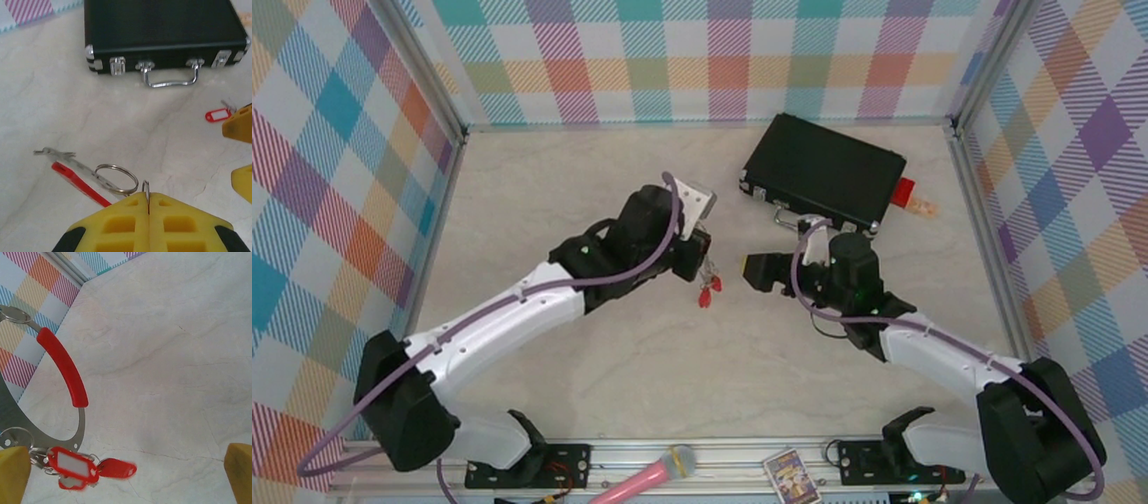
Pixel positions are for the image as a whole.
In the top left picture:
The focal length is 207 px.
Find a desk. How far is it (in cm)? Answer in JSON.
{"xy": [139, 131], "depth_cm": 34.9}
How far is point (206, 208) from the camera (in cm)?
30.2
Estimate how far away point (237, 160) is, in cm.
33.8
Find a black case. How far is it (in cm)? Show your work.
Position in the image: (163, 26)
Endpoints: (85, 43), (250, 43)
Size in the image = 250 - 85 = 165 px
Real size ≈ 29.2 cm
Distance = focal length · real size / size in the image = 207 · 29.2 / 165 = 36.6 cm
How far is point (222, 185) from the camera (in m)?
0.318
